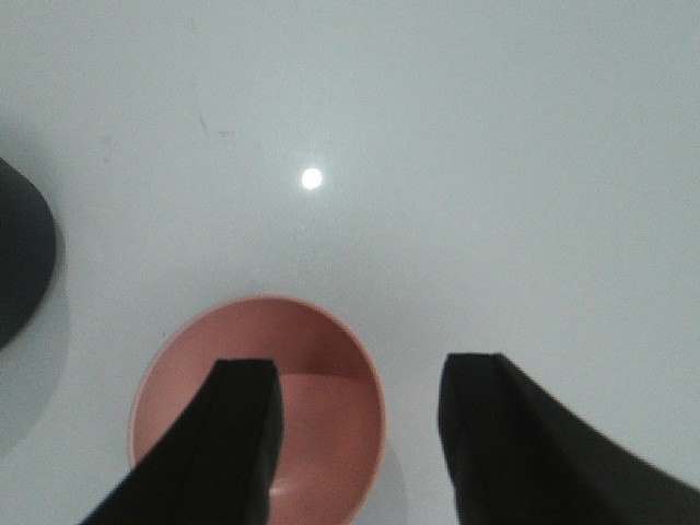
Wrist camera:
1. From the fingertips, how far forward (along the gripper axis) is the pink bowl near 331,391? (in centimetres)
About 16.5 cm, forward only.
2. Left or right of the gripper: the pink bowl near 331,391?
For the pink bowl near 331,391, it's left.
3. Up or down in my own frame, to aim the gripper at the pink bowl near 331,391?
Move the gripper down.
